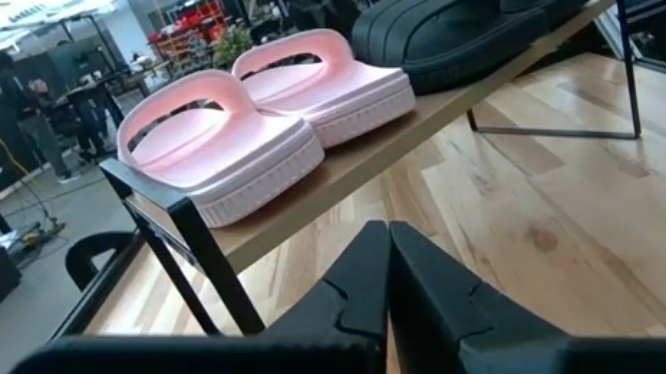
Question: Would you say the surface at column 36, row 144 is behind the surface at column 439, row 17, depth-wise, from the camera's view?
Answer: yes

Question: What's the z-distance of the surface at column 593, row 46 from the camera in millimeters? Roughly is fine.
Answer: 691

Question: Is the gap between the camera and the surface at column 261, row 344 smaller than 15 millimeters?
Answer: no

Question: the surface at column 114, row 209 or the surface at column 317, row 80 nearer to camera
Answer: surface at column 317, row 80

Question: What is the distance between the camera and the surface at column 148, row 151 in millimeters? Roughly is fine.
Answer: 345

